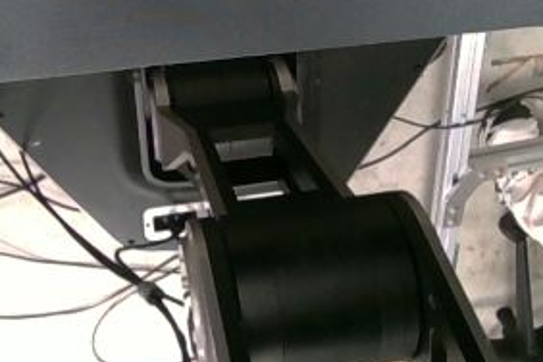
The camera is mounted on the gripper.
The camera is 19.5 centimetres above the table.
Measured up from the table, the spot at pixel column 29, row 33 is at 0.0 centimetres.
